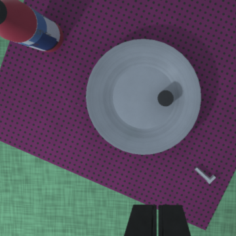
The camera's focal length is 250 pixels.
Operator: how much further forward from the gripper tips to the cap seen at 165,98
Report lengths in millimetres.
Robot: ~295 mm
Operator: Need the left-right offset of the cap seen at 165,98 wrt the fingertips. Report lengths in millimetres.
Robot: Right by 12 mm
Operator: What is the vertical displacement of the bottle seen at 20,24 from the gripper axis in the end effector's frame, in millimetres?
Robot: Up by 138 mm
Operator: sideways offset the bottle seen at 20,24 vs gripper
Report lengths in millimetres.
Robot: Left by 170 mm
